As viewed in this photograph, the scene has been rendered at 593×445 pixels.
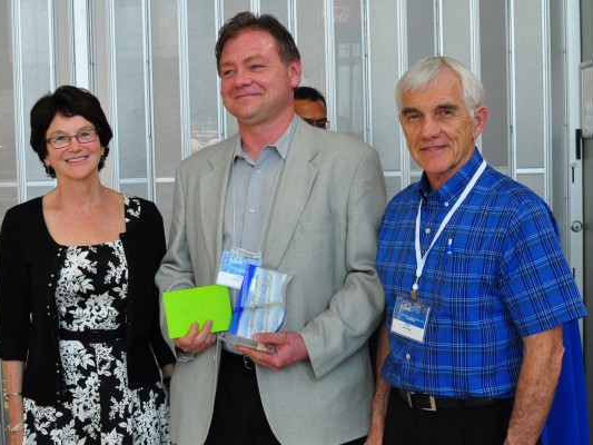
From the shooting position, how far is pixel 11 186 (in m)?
3.65

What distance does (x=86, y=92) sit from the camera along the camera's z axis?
2.73 metres

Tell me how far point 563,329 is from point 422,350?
0.37m

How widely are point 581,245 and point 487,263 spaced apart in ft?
5.61

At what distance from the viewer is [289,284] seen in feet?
7.66

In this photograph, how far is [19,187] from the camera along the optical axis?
3.65m

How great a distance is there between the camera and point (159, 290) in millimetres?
2619

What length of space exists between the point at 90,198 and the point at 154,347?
583 mm

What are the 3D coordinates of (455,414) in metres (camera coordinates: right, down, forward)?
(0.42, 0.50, 2.05)

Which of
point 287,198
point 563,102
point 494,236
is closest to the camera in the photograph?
point 494,236

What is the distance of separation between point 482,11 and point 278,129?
1.52m

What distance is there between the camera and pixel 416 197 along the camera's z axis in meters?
2.26

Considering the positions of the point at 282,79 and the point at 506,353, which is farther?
the point at 282,79

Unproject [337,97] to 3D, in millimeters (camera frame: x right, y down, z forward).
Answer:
(187, -569, 3543)

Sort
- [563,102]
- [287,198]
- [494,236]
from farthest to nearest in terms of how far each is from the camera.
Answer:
[563,102], [287,198], [494,236]

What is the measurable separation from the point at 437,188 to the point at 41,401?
151 centimetres

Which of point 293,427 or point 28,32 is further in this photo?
point 28,32

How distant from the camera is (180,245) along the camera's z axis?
257 centimetres

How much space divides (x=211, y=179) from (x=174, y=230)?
0.23 metres

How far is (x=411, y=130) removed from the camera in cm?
216

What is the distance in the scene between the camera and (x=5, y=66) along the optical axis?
142 inches

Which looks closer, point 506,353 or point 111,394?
point 506,353

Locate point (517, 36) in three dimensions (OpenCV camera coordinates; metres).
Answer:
(0.99, -0.83, 3.50)
